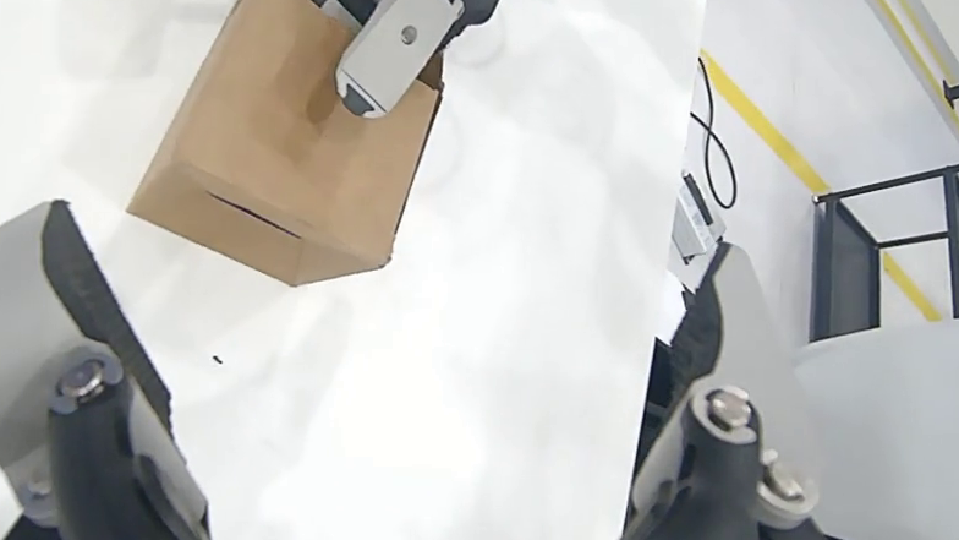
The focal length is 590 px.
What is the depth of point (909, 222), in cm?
228.8
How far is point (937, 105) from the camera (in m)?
3.084
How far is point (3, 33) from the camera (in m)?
0.222
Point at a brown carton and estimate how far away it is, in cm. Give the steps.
Pixel: (263, 169)
Endpoints: (207, 57), (416, 164)
Size in the image = √((416 − 207)² + (164 − 57)²) = 235 px
True size ≈ 8.7 cm
Depth = focal length × true size ÷ size in the image = 590 × 8.7 ÷ 235 = 21.8 cm
